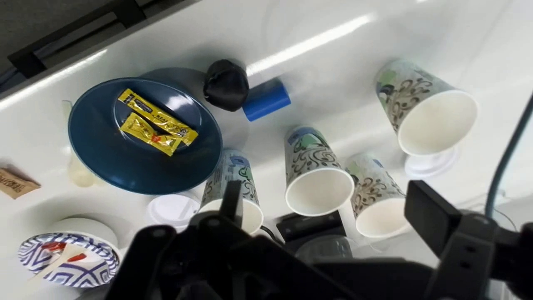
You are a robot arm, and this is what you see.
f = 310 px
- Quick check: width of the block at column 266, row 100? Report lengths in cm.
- 6.1 cm
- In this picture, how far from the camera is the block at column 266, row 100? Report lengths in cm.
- 39.1 cm
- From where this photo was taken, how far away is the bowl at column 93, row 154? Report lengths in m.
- 0.387 m
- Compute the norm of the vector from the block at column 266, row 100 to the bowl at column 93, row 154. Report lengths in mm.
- 230 mm
